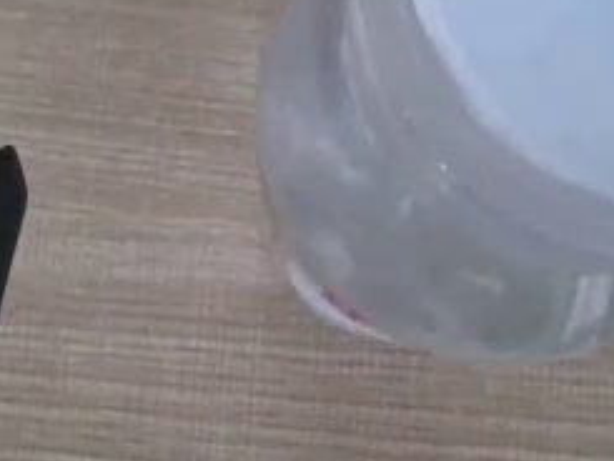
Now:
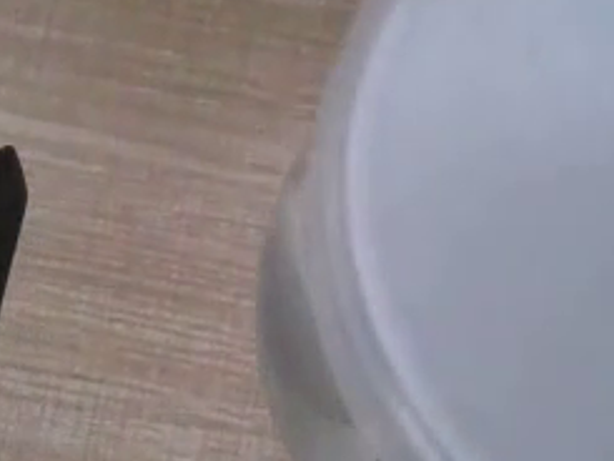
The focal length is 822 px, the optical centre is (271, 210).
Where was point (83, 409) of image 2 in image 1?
[28, 233]
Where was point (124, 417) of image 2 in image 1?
[66, 237]
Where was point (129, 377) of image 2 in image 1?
[67, 201]
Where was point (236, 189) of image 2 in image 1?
[153, 23]
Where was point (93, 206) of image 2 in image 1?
[20, 51]
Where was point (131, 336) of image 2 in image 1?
[66, 165]
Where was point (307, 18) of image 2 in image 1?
out of view
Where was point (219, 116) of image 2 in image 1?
out of view
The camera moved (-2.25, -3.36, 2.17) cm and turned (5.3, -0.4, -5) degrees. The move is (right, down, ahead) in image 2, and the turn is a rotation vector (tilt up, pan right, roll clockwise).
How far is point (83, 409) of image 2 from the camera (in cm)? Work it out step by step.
Same point in image 1: (28, 233)
Lens distortion: small
Corrected for the turn = (28, 233) rotated by (-5.3, 0.4, 5) degrees = (28, 288)
Disparity in y = 288 - 409 = -121 px
Pixels from centre = 288 - 210 = 78 px
Depth = (focal length × move down - pixels from centre × move ahead) / disparity = (822 × (-3.36) - 78 × 2.17) / (-121) = (-2761.92 - 169.26) / (-121) = -2931.18 / (-121) = 24.2 cm
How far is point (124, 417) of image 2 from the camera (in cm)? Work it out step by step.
Same point in image 1: (66, 237)
Lens distortion: small
Corrected for the turn = (66, 237) rotated by (-5.3, 0.4, 5) degrees = (66, 295)
Disparity in y = 295 - 417 = -122 px
Pixels from centre = 295 - 210 = 85 px
Depth = (focal length × move down - pixels from centre × move ahead) / disparity = (822 × (-3.36) - 85 × 2.17) / (-122) = (-2761.92 - 184.45) / (-122) = -2946.37 / (-122) = 24.2 cm
